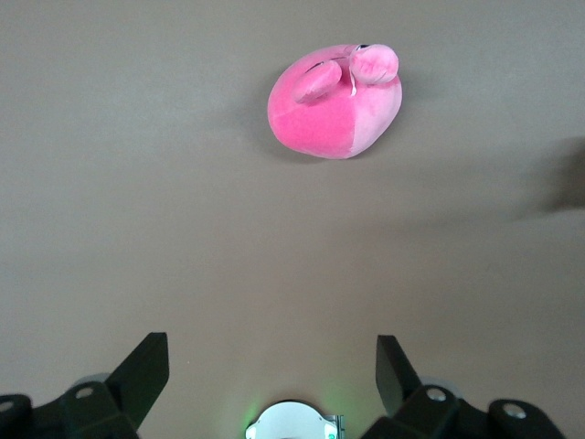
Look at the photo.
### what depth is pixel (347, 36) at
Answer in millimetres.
514

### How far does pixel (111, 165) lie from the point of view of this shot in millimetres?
574

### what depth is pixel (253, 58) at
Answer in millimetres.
526

